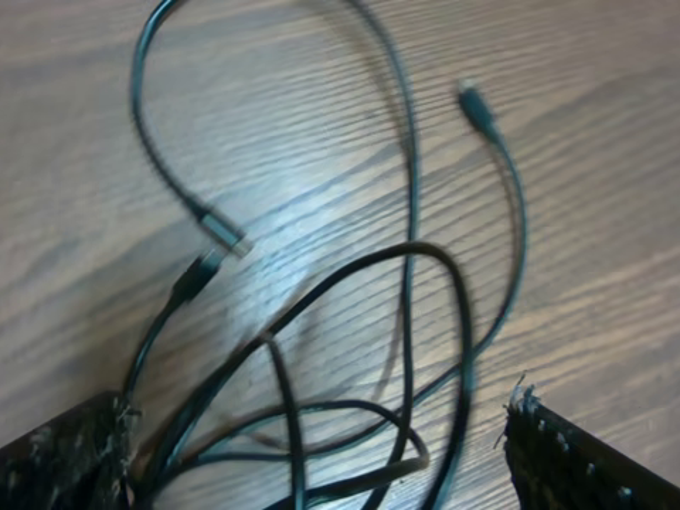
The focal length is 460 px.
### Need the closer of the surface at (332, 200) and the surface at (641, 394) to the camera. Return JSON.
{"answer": "surface at (332, 200)"}

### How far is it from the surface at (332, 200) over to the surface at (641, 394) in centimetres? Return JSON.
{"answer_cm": 23.3}

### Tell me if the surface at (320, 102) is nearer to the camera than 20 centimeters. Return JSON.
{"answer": false}

